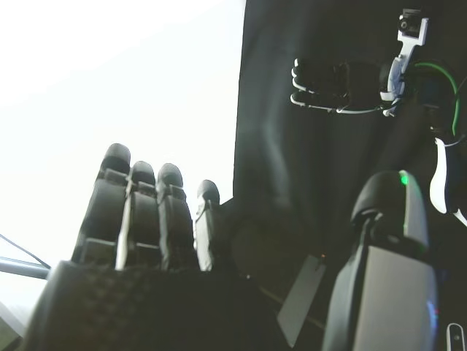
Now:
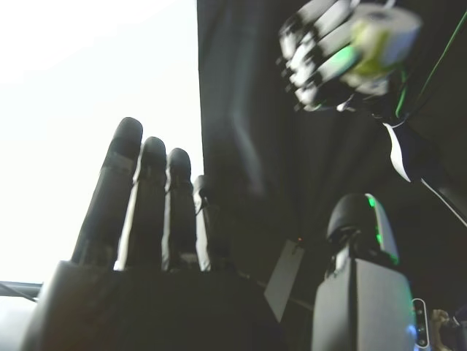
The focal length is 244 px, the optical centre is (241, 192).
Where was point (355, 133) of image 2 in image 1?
[388, 152]
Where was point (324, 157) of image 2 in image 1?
[354, 175]
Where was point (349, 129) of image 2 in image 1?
[381, 148]
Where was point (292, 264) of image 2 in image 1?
[315, 281]
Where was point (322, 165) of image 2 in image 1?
[351, 183]
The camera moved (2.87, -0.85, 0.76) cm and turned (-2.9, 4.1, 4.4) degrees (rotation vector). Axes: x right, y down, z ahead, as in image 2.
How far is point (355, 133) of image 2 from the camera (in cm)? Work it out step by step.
Same point in image 1: (388, 152)
Lens distortion: small
Without the rotation = (388, 152) rotated by (2.9, -4.1, -4.4) degrees = (363, 131)
Parallax in x = 363 − 355 = 8 px, too small to triangulate
Depth by eye ≈ 71.6 cm
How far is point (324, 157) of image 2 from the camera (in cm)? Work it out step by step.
Same point in image 1: (354, 175)
Lens distortion: small
Without the rotation = (354, 175) rotated by (2.9, -4.1, -4.4) degrees = (332, 155)
Parallax in x = 332 − 324 = 8 px, too small to triangulate
Depth by eye ≈ 77.4 cm
